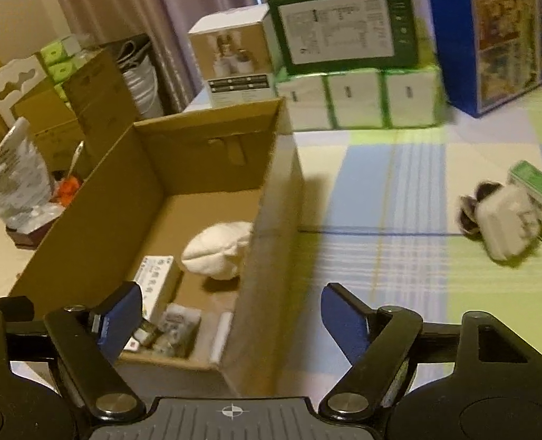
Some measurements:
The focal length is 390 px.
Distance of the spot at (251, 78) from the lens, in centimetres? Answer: The spot at (251, 78) sits about 62.6 centimetres away.
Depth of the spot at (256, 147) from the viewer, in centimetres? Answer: It's roughly 49.7 centimetres from the lens.
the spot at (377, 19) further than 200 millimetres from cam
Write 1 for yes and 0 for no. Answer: 1
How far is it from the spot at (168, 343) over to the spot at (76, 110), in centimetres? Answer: Approximately 106.2 centimetres.
